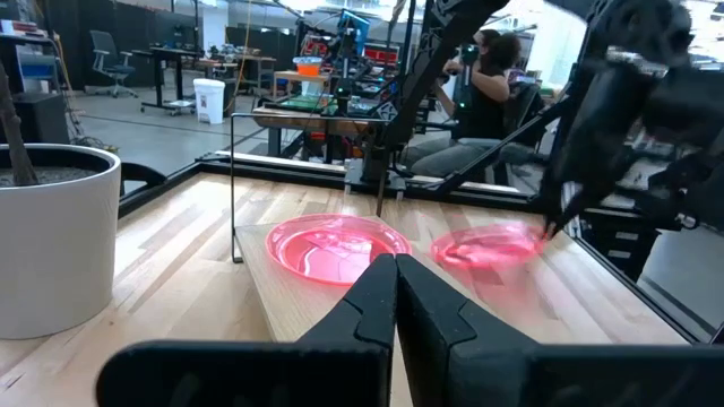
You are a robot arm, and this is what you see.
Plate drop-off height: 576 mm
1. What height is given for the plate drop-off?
576 mm
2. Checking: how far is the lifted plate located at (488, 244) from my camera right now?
~0.561 m
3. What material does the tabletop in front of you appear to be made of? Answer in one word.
Wood
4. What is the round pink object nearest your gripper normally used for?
It is a plate, normally used for serving or holding food.
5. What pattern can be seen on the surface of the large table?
It has strips of lighter and darker wood running side by side.
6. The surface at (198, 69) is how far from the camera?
~4.949 m
